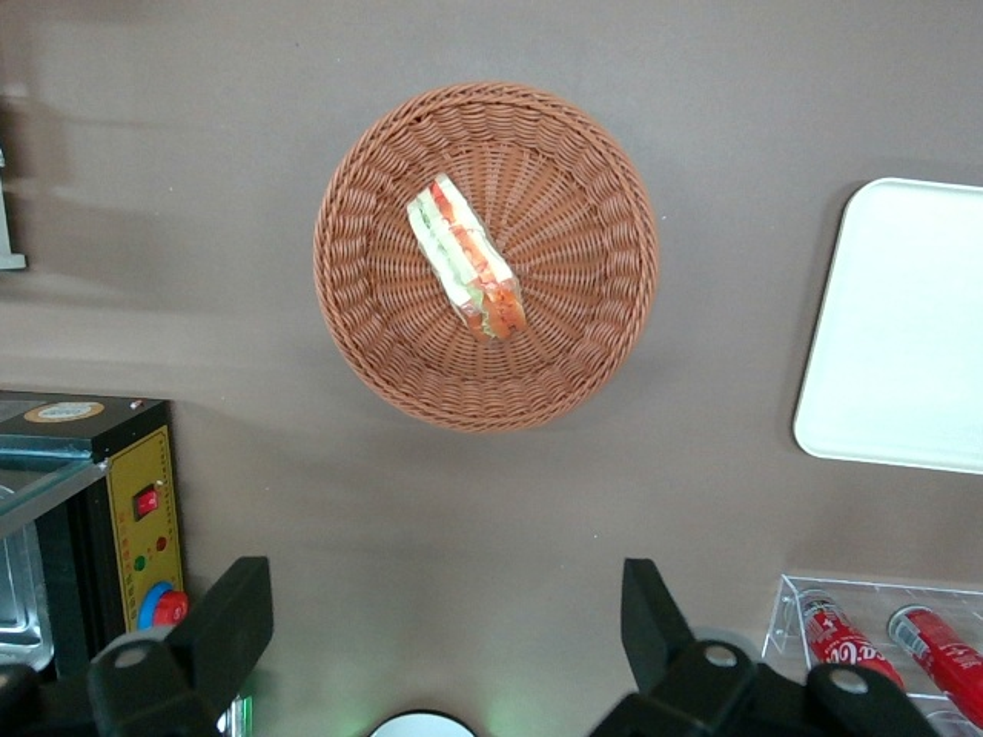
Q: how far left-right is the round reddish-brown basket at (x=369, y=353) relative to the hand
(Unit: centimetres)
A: left: 10 cm
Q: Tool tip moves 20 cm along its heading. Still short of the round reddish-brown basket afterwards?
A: yes
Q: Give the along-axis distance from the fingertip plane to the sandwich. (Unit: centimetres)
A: 31 cm
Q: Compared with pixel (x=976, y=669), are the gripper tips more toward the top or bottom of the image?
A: top
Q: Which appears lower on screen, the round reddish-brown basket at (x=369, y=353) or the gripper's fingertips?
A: the gripper's fingertips
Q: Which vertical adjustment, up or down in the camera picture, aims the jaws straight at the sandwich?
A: up
